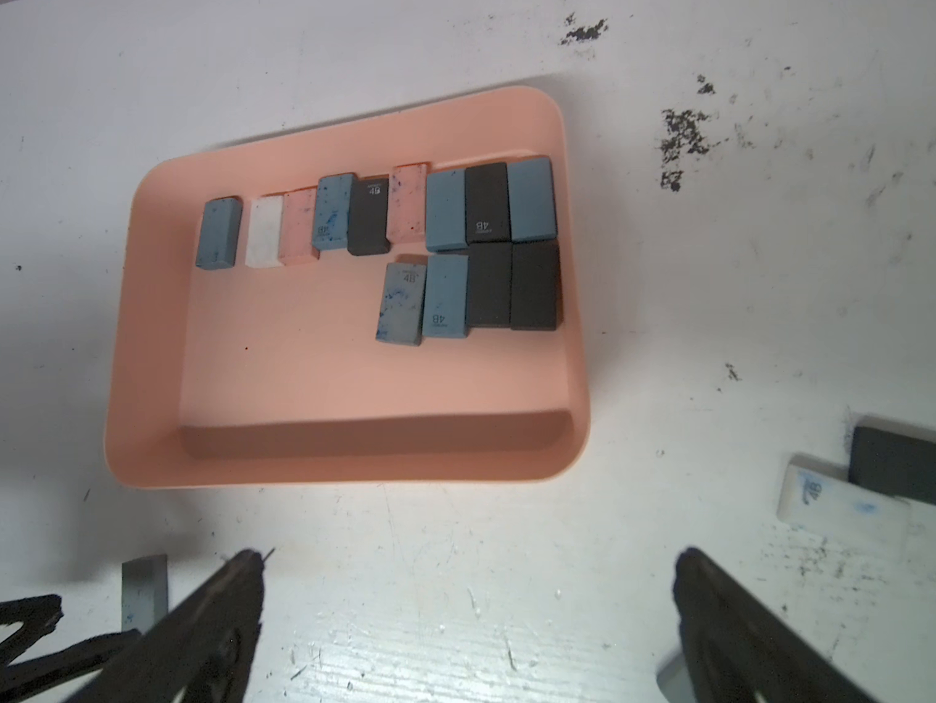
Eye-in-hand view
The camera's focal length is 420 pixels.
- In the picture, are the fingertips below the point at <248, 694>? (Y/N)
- N.
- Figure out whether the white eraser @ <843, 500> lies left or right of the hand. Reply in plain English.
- The white eraser @ <843, 500> lies to the gripper's right.
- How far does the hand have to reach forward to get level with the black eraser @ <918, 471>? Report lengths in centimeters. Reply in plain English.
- To be level with the black eraser @ <918, 471>, the gripper must still advance 7.5 cm.
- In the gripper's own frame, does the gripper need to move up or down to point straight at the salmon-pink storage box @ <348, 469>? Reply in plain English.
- In the gripper frame, the vertical direction toward the salmon-pink storage box @ <348, 469> is down.
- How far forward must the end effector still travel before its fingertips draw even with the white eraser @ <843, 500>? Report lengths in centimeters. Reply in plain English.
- Looking down the gripper's axis, the fingertips are behind the white eraser @ <843, 500> by 7.3 cm.
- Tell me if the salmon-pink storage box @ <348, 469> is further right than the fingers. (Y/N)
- N.
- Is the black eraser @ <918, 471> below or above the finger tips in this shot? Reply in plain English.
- The black eraser @ <918, 471> appears above the finger tips in the shot.
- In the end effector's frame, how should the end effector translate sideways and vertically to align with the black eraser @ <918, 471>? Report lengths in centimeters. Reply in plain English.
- In the gripper's frame, pointing the fingers straight at the black eraser @ <918, 471> calls for a shift of 19.4 cm right and 4.2 cm down.
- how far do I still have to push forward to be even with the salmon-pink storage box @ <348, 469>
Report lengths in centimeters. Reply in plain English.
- In the gripper's forward direction, the gap from the tips to the salmon-pink storage box @ <348, 469> measures 10.6 cm.
